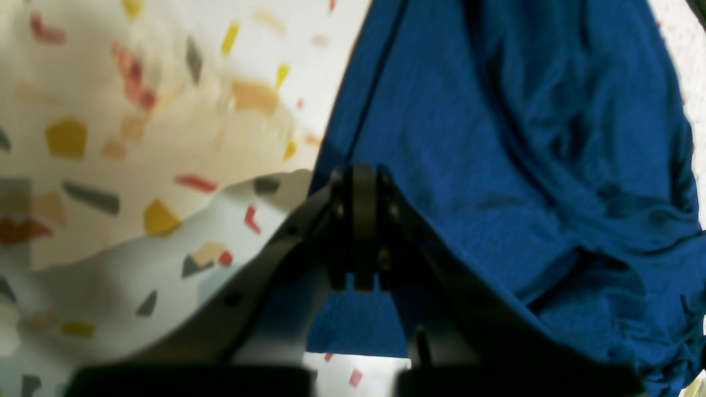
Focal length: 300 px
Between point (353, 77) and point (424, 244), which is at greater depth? point (353, 77)
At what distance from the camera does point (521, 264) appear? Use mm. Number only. 207
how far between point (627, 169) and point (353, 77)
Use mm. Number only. 242
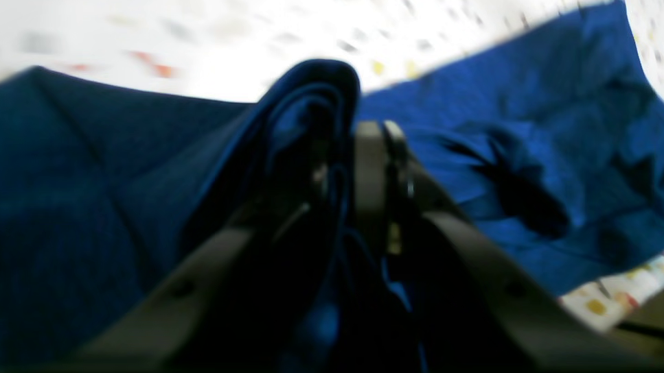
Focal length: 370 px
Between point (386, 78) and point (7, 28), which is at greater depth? point (386, 78)
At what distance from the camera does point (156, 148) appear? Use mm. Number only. 154
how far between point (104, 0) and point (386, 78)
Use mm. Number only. 147
